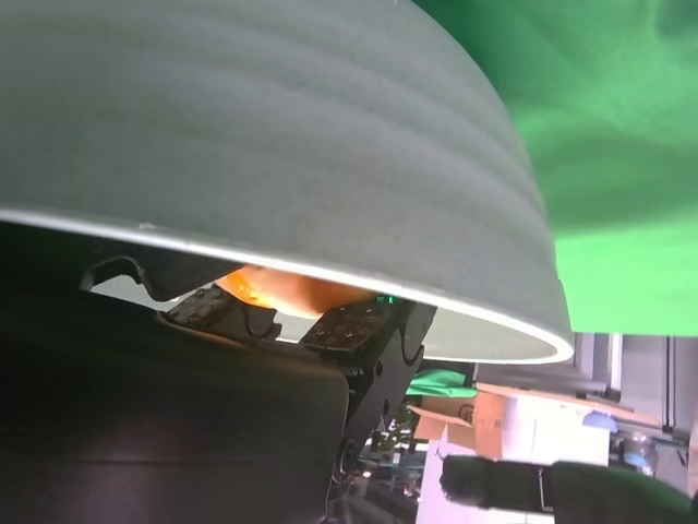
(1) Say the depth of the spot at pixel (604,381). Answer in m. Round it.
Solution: 1.8
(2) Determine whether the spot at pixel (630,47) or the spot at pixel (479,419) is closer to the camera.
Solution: spot at pixel (630,47)
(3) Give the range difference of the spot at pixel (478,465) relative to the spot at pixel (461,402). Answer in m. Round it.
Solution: -2.0
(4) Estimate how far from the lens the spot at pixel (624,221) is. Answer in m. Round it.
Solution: 0.2
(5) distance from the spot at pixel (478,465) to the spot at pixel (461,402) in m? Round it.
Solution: 2.2
